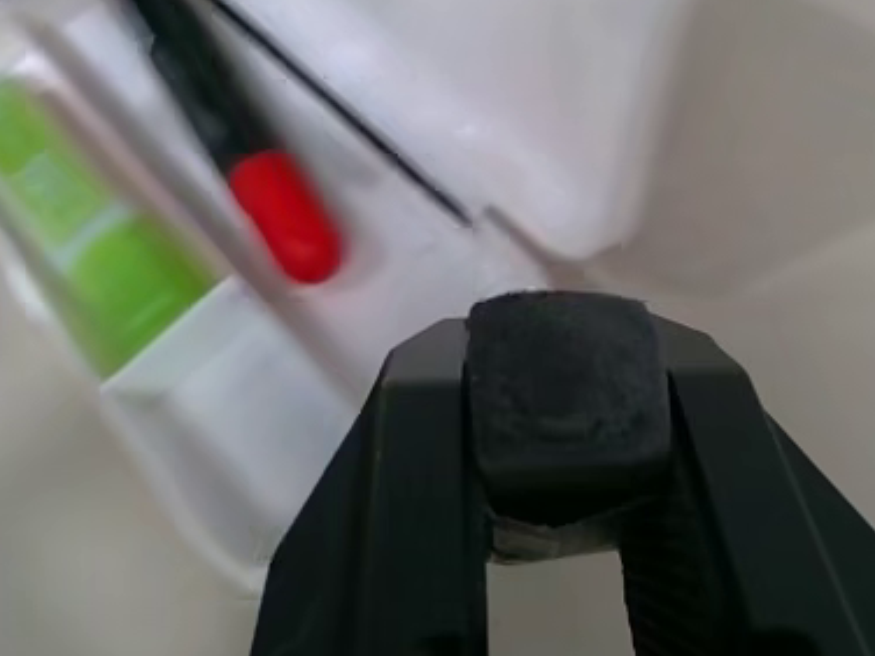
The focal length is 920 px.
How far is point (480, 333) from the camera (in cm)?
8.0
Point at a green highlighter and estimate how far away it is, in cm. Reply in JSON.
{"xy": [124, 277], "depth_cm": 19.7}
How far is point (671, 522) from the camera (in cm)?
7.0
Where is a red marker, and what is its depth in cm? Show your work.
Position in the image: (273, 194)
Opposite edges: (198, 136), (253, 101)
Size in the image = sqrt((253 - 198)^2 + (136 - 101)^2) = 65 px
Real size: about 1.5 cm
Distance = focal length * real size / size in the image = 920 * 1.5 / 65 = 21.2 cm
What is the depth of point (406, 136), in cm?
20.9
